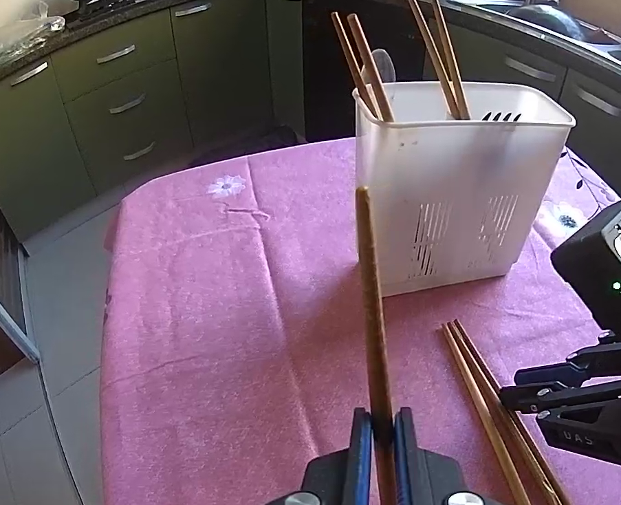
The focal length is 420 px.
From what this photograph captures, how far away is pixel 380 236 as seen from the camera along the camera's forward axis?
0.286 meters

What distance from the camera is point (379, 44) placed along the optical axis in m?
1.154

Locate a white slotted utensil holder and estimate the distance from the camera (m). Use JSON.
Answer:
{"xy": [453, 199], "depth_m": 0.271}

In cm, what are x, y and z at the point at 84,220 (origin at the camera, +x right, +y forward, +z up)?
(-99.8, 167.5, 17.3)

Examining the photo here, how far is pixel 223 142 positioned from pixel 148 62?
563mm

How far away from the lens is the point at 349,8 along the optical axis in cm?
117.9

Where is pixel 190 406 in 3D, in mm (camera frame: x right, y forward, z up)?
(-89, 281, -106)

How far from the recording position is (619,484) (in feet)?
0.661

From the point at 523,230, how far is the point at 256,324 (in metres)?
0.225

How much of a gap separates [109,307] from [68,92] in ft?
4.522

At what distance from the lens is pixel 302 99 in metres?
1.685

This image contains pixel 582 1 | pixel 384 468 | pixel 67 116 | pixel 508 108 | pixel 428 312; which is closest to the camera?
pixel 384 468

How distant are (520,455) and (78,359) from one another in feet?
4.298

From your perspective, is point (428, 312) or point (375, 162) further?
point (428, 312)

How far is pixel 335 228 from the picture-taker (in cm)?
40.4

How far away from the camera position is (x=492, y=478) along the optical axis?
224 mm

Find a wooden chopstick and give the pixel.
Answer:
(372, 295)

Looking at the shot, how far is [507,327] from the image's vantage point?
0.308 metres

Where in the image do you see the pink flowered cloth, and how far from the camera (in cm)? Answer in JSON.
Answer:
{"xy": [219, 350], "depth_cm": 31.4}

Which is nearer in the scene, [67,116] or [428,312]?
[428,312]
